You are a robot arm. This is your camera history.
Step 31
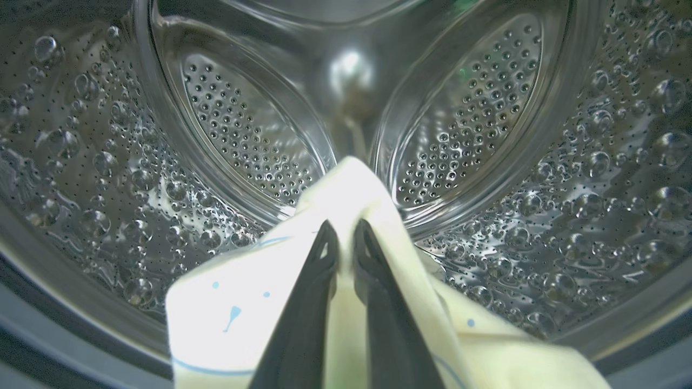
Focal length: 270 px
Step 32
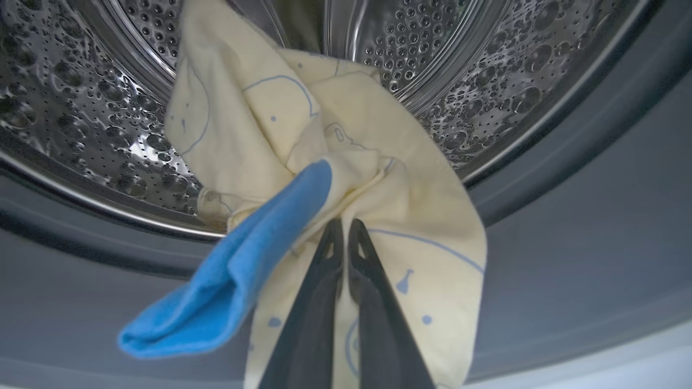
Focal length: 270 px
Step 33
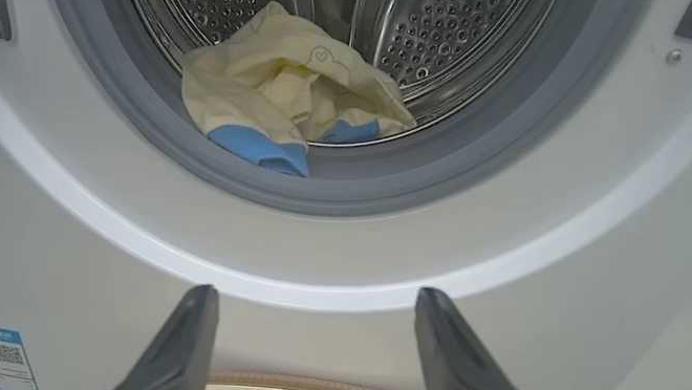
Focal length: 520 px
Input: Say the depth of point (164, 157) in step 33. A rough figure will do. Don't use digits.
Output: thirty-four centimetres
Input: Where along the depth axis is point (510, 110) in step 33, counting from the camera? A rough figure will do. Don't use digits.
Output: thirty-three centimetres
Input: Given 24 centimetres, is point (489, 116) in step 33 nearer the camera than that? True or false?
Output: false
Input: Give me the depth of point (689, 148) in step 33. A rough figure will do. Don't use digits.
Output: thirty-two centimetres
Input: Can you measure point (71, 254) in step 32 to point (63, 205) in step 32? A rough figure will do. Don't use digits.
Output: three centimetres
